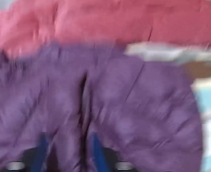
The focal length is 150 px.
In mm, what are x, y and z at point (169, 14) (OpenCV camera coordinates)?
(271, -286, 538)

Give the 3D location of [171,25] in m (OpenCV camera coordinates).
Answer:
(0.242, -0.209, 0.477)

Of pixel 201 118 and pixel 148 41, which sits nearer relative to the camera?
pixel 201 118

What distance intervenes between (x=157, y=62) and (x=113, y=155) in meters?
0.147

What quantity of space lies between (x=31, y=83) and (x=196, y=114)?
22.1 cm

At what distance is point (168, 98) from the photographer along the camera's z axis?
156mm

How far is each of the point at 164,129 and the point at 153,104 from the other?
1.20 inches

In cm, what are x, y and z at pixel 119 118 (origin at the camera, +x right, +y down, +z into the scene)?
(1.4, 3.1, 14.7)

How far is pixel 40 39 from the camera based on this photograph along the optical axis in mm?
422

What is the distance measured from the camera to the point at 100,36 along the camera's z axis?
1.336 ft

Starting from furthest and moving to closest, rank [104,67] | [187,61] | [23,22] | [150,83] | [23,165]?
[23,22]
[187,61]
[104,67]
[150,83]
[23,165]

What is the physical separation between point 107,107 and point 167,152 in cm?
7.7

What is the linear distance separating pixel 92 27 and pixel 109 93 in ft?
1.039

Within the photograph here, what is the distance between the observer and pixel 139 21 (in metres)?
0.455

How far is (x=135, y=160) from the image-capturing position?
4.61 inches

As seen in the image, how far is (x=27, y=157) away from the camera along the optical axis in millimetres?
76

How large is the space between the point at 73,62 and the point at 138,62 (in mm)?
101

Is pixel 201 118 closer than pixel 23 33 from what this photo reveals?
Yes

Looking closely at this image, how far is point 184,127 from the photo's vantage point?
13.1cm

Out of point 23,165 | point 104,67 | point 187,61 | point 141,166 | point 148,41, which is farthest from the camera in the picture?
point 148,41

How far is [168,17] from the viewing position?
0.514 m

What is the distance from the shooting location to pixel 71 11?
0.545 m
